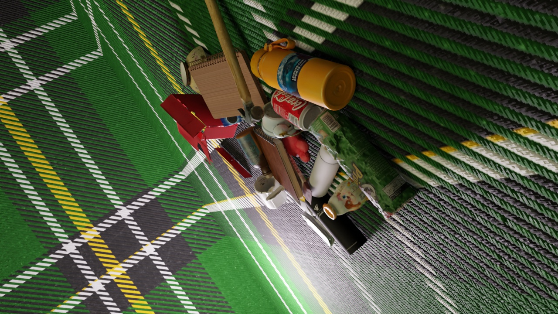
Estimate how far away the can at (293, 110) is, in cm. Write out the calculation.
Edge pixels: (270, 98), (315, 118)
Physical size parallel to the image plane ≈ 10.1 cm
Apparent size = √((315 − 270)² + (118 − 98)²) = 49 px
Focal length ≈ 400 px
Depth = focal length × physical size ÷ apparent size = 400 × 10.1 ÷ 49 = 82.4 cm
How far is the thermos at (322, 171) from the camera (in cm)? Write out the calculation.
Edge pixels: (331, 154), (312, 196)
Physical size parallel to the image plane ≈ 10.1 cm
Apparent size = √((331 − 312)² + (196 − 154)²) = 46 px
Depth = focal length × physical size ÷ apparent size = 400 × 10.1 ÷ 46 = 87.8 cm
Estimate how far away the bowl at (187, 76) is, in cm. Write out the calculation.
Edge pixels: (201, 46), (192, 90)
Physical size parallel to the image plane ≈ 13.0 cm
Apparent size = √((201 − 192)² + (90 − 46)²) = 45 px
Depth = focal length × physical size ÷ apparent size = 400 × 13.0 ÷ 45 = 115.6 cm
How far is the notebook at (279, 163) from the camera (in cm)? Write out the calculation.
Edge pixels: (256, 126), (302, 198)
Physical size parallel to the image plane ≈ 22.2 cm
Apparent size = √((302 − 256)² + (198 − 126)²) = 85 px
Depth = focal length × physical size ÷ apparent size = 400 × 22.2 ÷ 85 = 104.5 cm
